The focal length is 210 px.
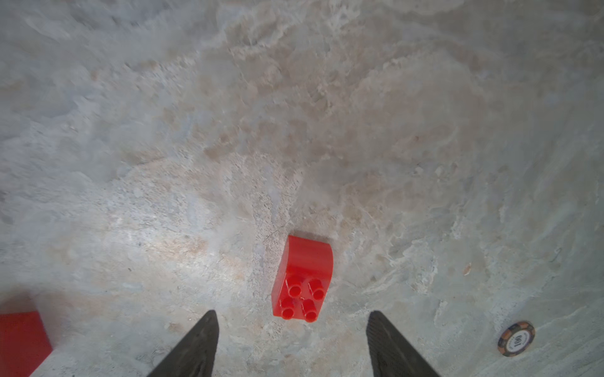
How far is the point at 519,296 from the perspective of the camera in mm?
210

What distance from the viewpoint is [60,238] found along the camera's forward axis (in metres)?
0.127

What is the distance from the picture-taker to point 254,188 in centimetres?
13.8

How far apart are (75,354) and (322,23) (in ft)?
0.857

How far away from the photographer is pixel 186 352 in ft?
0.229

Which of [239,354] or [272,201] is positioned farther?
[239,354]

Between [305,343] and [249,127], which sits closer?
[249,127]

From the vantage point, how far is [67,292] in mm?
136

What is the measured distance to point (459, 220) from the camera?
0.566 ft

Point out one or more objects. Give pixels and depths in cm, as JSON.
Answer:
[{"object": "red curved brick", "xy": [302, 277], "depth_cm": 13.8}, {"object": "poker chip", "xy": [516, 338], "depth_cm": 22.2}]

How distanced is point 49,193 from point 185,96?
0.306 ft

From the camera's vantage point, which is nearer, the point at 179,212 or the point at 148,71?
the point at 148,71

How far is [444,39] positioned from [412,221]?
0.115 meters

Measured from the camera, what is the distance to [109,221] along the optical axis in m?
0.129

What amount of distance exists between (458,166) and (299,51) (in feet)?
0.454

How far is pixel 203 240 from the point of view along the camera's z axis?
0.142 metres

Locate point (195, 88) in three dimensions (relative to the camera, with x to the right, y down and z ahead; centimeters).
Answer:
(-5.5, -5.7, 11.8)

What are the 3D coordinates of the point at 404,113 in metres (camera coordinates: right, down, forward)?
(0.074, -0.053, 0.141)
